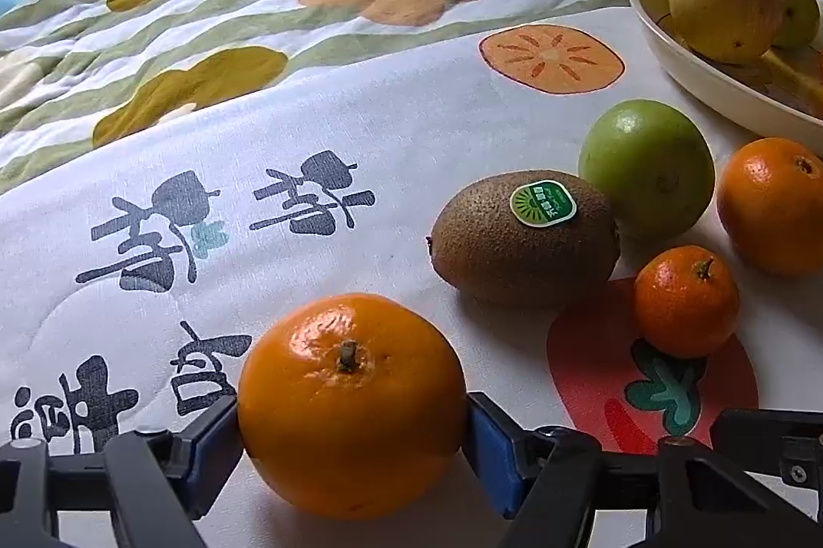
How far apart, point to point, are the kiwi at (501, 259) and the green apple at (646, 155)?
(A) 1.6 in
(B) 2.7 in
B
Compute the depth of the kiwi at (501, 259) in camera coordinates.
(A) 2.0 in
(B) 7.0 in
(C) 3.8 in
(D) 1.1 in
B
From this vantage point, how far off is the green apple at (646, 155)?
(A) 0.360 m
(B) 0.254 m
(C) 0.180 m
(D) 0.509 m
C
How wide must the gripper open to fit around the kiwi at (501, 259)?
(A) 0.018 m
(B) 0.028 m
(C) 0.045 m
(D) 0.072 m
C
